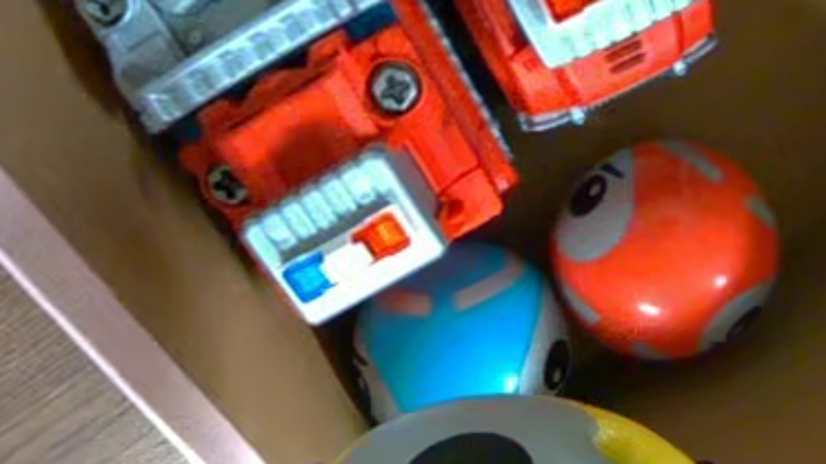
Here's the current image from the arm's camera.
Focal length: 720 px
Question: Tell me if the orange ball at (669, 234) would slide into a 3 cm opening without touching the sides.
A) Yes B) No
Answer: B)

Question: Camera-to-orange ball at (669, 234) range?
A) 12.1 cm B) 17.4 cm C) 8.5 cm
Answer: B)

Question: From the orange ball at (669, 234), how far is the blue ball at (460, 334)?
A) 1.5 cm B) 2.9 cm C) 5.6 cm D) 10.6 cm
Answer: C)

